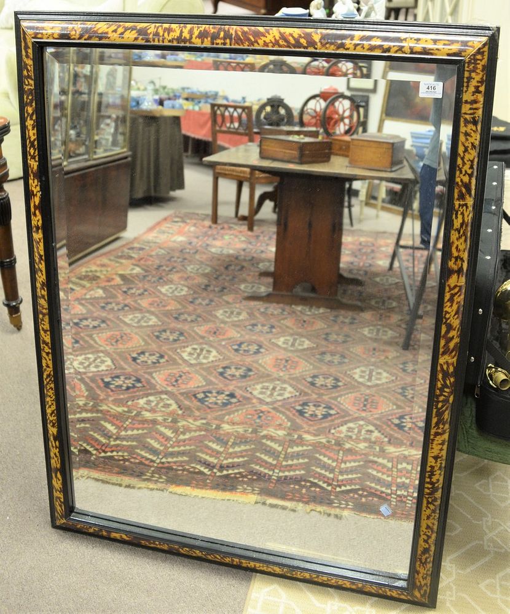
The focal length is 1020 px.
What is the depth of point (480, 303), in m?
2.121
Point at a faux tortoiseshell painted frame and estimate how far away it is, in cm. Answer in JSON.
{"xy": [454, 266], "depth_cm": 200.6}
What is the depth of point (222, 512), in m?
2.417
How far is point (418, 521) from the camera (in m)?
2.168
